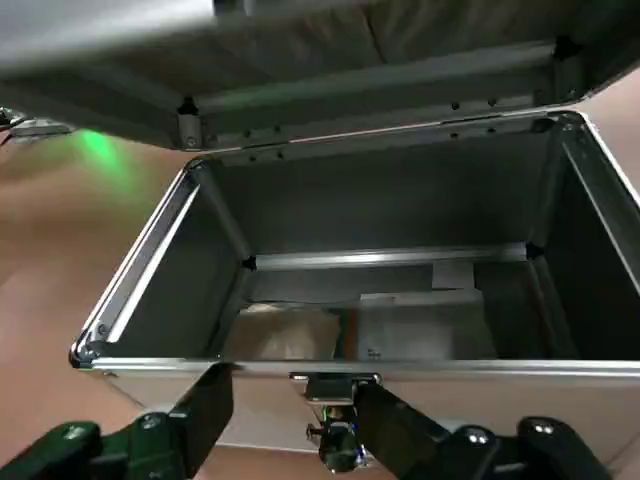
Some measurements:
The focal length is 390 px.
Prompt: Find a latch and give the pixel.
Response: (337,384)

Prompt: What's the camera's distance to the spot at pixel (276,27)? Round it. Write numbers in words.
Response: eighteen centimetres

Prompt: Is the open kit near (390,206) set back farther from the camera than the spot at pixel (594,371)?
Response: yes

